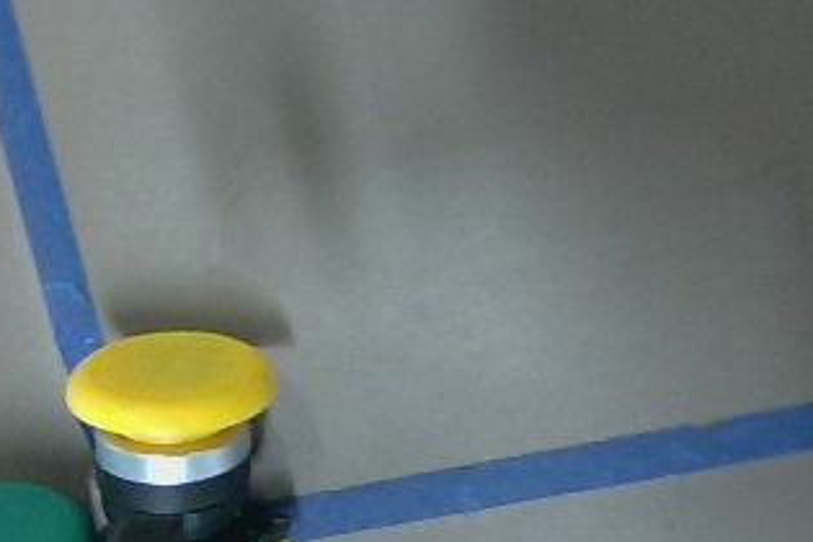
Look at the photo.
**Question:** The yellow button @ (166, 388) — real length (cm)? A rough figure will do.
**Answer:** 4 cm

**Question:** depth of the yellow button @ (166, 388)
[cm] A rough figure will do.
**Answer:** 23 cm

